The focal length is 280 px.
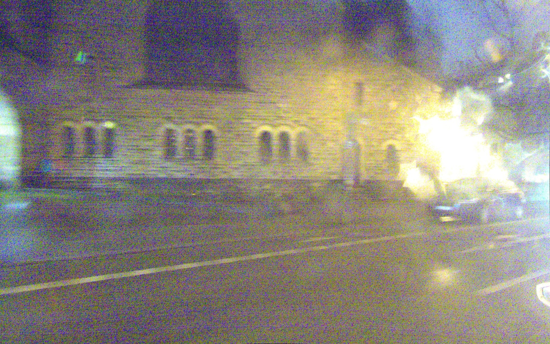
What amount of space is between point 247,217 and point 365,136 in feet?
35.3

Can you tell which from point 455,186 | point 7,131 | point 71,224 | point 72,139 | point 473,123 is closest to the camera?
point 71,224

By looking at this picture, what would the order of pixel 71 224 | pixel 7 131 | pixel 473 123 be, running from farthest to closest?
pixel 473 123, pixel 7 131, pixel 71 224

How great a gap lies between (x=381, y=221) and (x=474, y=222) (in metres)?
3.13

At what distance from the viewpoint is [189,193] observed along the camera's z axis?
15500mm

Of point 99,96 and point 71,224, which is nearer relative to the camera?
point 71,224

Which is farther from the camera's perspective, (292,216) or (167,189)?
(167,189)

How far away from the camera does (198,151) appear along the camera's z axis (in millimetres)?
15699

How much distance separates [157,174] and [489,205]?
15.0 m

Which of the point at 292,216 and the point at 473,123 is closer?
the point at 292,216

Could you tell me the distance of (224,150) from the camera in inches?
620

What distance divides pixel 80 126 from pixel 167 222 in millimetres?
10696

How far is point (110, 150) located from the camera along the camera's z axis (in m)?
15.6

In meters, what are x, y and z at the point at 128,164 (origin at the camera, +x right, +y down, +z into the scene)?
(-8.12, -0.48, 15.36)

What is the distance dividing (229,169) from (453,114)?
1961 inches

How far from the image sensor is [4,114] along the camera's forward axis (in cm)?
1315

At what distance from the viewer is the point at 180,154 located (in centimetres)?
1568

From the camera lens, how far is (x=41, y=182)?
14625 millimetres

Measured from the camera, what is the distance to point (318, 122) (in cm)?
1616

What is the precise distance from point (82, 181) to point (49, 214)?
9.18 metres

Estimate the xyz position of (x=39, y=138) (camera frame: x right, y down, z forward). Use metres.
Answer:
(-12.32, -1.79, 14.59)

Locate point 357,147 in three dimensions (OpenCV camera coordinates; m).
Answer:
(5.08, -1.61, 17.71)

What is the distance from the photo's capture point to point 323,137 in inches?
636
